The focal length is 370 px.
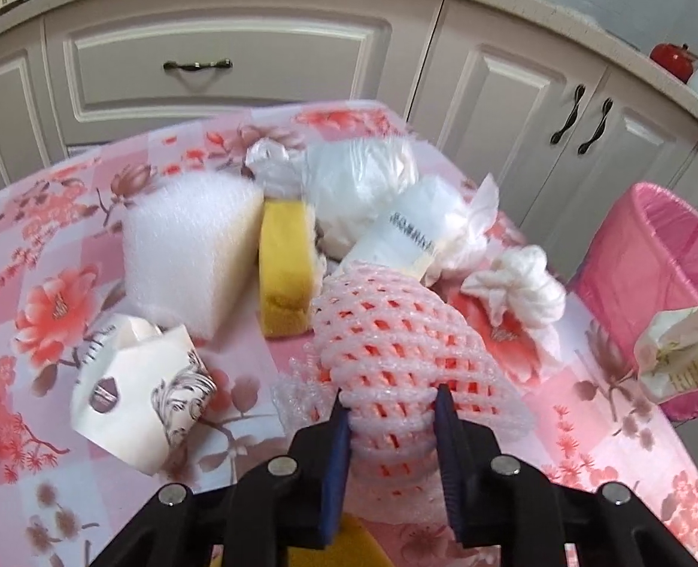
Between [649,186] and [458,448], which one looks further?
[649,186]

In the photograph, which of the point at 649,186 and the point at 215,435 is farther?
the point at 649,186

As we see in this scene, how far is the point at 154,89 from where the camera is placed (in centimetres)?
53.6

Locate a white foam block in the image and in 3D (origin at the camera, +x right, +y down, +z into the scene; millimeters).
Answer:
[187,255], at (-73, -13, 154)

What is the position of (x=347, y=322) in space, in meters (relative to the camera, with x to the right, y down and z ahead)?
(-0.001, 0.012, 0.111)

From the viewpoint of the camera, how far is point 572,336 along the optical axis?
0.750ft

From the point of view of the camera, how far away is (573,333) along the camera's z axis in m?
0.23

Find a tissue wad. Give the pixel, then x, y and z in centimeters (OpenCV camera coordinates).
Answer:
[522, 284], at (10.2, 0.0, 20.1)

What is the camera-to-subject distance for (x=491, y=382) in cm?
12.9

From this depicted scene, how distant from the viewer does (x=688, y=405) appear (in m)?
0.20

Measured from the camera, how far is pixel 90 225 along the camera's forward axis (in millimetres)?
238

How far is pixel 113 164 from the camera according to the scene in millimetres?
290

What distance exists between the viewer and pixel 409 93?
53.8 cm

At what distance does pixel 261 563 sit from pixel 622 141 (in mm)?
782

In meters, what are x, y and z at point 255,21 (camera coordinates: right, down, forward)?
(-0.158, -0.405, 0.455)

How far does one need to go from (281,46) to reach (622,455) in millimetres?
646

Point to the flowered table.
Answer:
(8, 296)

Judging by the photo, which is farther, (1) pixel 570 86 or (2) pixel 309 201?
(1) pixel 570 86

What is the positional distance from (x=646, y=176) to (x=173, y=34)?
3.072 ft

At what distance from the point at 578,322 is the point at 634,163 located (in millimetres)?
575

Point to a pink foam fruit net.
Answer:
(397, 332)
